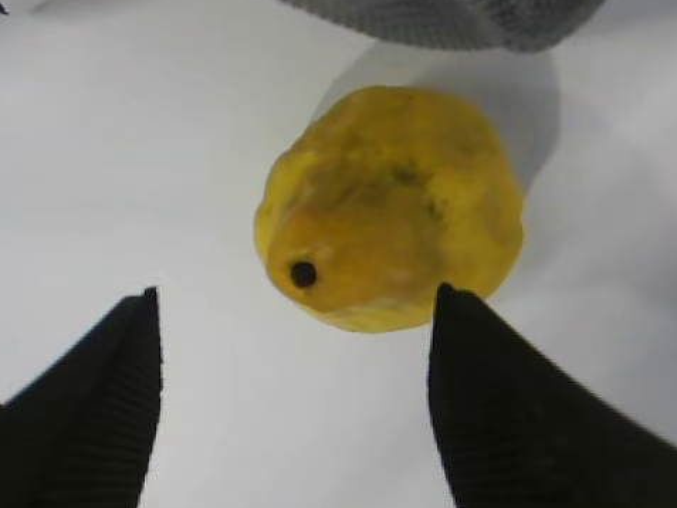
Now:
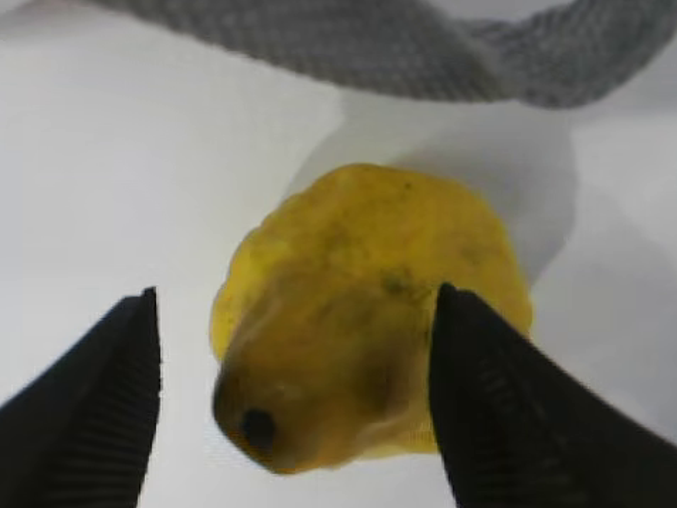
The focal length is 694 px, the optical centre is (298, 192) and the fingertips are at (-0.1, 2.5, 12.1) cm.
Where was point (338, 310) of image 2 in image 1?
[358, 192]
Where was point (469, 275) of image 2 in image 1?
[465, 166]
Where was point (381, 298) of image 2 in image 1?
[392, 182]
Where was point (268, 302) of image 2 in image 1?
[302, 193]
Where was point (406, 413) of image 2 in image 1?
[420, 271]
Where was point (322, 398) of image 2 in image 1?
[352, 250]
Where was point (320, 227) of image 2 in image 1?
[339, 136]
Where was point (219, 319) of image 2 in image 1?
[261, 225]
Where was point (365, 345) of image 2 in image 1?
[383, 215]
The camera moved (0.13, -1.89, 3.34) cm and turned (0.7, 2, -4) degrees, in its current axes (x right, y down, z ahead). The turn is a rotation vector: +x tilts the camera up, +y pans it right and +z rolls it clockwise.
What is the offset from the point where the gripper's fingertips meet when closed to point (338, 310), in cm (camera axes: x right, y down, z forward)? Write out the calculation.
Same point in image 1: (358, 192)
Lens distortion: small
With the camera's turn undone = (358, 192) rotated by (-0.7, -2, 4) degrees = (333, 204)
Shift in y = 204 - 310 = -106 px
Pixels from centre = 204 - 192 = 12 px
Depth = (focal length * move down - pixels from centre * move ahead) / shift = (694 * (-1.89) - 12 * 3.34) / (-106) = (-1311.66 - 40.08) / (-106) = -1351.74 / (-106) = 12.8 cm
Right of the camera = (x - centre x) * depth / focal length = (338 - 298) * 12.8 / 694 = 0.7 cm
Down from the camera = (y - centre y) * depth / focal length = (310 - 192) * 12.8 / 694 = 2.2 cm
From the fingertips = (right, down, depth) - fingertips = (0.7, 2.2, 12.8) - (-0.1, 2.5, 12.1) = (0.8, -0.3, 0.7) cm
Would the fingertips close on that exact spot? maybe
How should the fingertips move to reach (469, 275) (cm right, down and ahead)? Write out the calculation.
Same point in image 1: (465, 166)
Lens distortion: small
With the camera's turn undone = (465, 166) rotated by (-0.7, -2, 4) degrees = (441, 185)
Shift in y = 185 - 275 = -90 px
Pixels from centre = 185 - 192 = -7 px
Depth = (focal length * move down - pixels from centre * move ahead) / shift = (694 * (-1.89) - (-7) * 3.34) / (-90) = (-1311.66 - (-23.38)) / (-90) = -1288.28 / (-90) = 14.3 cm
Right of the camera = (x - centre x) * depth / focal length = (469 - 298) * 14.3 / 694 = 3.5 cm
Down from the camera = (y - centre y) * depth / focal length = (275 - 192) * 14.3 / 694 = 1.7 cm
From the fingertips = (right, down, depth) - fingertips = (3.5, 1.7, 14.3) - (-0.1, 2.5, 12.1) = (3.6, -0.8, 2.2) cm
Would the fingertips close on that exact spot? no
